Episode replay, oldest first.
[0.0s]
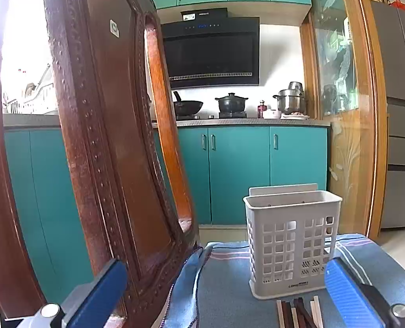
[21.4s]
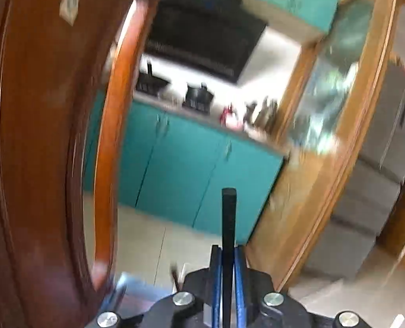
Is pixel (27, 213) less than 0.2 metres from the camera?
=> Yes.
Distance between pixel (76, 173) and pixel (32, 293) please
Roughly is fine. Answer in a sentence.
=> Pixel (32, 293) lies at a distance from pixel (76, 173) of about 0.1 metres.
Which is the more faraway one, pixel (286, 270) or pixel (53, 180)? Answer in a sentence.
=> Of pixel (286, 270) and pixel (53, 180), the camera is farther from pixel (286, 270).
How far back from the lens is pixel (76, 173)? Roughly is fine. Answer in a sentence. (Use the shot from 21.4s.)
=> The camera is separated from pixel (76, 173) by 0.2 metres.
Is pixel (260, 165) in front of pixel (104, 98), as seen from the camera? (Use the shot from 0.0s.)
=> No.
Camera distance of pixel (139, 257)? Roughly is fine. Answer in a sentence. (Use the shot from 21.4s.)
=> Pixel (139, 257) lies at roughly 1.2 metres from the camera.
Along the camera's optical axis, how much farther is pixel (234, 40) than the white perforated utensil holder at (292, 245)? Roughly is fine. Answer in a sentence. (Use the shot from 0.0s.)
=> From the viewpoint, pixel (234, 40) is farther than the white perforated utensil holder at (292, 245) by approximately 1.5 metres.
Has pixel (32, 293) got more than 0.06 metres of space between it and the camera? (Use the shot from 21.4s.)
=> Yes.
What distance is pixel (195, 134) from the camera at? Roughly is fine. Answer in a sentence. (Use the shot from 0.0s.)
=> Pixel (195, 134) sits 1.7 metres from the camera.
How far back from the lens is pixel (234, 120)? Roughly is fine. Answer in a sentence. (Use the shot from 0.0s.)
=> From the lens, pixel (234, 120) is about 1.6 metres away.
